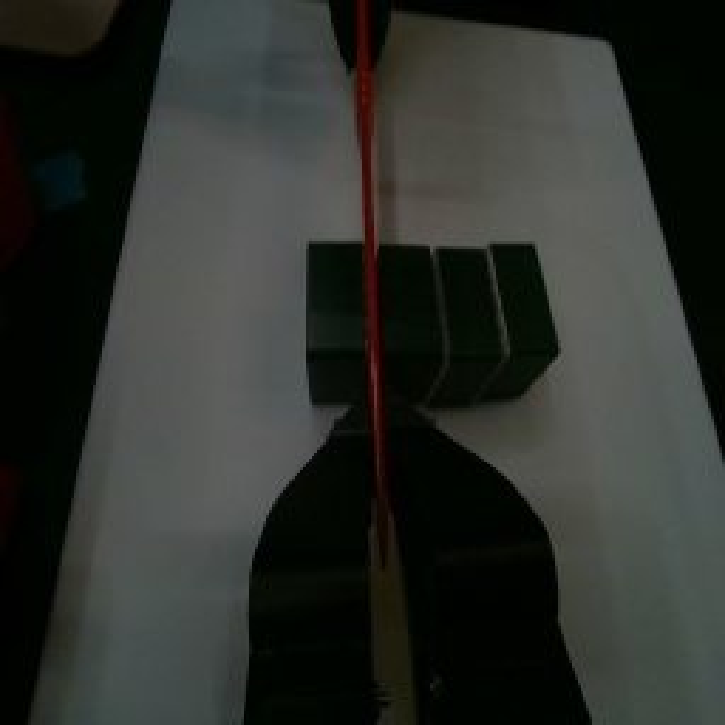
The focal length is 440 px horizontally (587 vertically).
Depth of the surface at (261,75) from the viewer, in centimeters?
22.6 centimeters
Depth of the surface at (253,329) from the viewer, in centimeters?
18.3 centimeters
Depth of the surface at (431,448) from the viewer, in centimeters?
10.6 centimeters
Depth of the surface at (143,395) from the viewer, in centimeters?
16.9 centimeters
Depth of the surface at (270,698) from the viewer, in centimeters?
6.5 centimeters
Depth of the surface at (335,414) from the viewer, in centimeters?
17.5 centimeters
